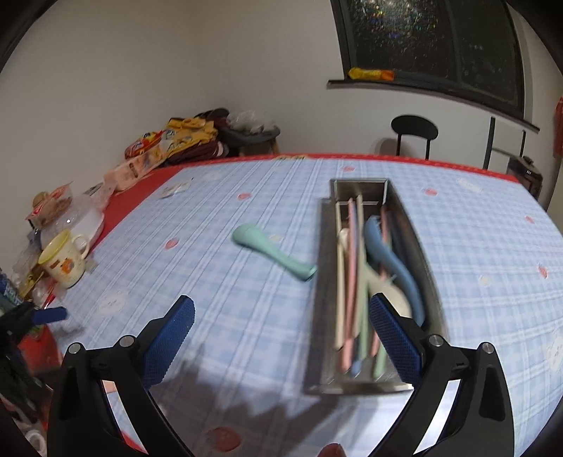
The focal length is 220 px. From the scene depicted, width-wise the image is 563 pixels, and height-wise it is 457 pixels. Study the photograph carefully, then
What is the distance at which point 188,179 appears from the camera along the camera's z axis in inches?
21.06

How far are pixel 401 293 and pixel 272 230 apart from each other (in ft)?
0.632

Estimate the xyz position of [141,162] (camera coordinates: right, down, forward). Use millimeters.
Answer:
(-521, -269, 667)

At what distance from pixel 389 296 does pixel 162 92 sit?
47.75 inches

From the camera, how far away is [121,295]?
0.245 meters

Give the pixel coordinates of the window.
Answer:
(433,46)

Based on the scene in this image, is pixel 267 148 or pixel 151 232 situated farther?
pixel 267 148

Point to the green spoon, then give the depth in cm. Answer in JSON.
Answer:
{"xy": [273, 251], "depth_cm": 26.4}

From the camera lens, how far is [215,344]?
184 millimetres

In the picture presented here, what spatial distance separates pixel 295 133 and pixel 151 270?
3.768 feet

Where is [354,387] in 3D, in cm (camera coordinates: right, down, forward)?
(4.7, 9.7, 10.5)

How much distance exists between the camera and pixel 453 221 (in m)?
0.259

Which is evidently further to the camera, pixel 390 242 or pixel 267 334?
pixel 390 242

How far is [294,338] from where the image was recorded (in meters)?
0.181

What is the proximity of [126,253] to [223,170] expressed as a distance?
1.066ft

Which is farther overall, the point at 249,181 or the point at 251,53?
the point at 251,53

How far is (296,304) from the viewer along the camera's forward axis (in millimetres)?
210

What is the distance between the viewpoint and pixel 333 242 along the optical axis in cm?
27.1

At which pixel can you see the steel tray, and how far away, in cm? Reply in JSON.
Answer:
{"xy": [431, 281], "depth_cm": 15.2}

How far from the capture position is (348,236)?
251mm

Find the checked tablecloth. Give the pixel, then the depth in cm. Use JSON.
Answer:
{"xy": [218, 281], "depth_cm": 24.8}
